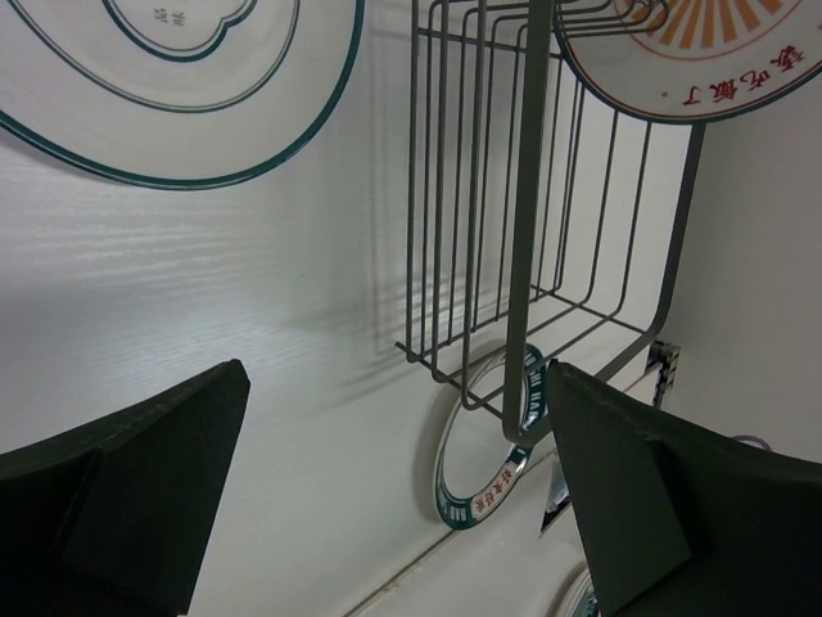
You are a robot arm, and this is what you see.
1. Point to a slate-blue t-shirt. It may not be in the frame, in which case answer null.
null
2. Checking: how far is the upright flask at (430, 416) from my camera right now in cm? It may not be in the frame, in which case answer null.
null
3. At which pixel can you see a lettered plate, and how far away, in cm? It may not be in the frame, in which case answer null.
(482, 467), 47.6cm
